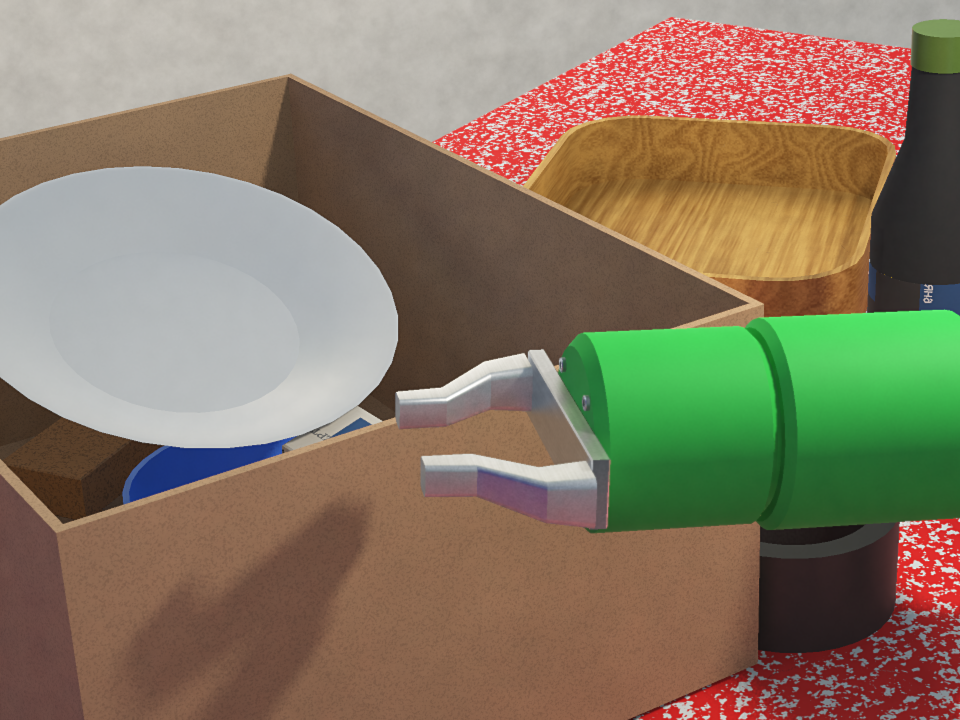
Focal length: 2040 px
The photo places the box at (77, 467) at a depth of 1017 millimeters.
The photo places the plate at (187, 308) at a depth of 964 millimeters.
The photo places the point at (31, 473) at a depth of 1019 millimeters.
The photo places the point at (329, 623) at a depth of 746 millimeters.
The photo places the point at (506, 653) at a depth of 800 millimeters.
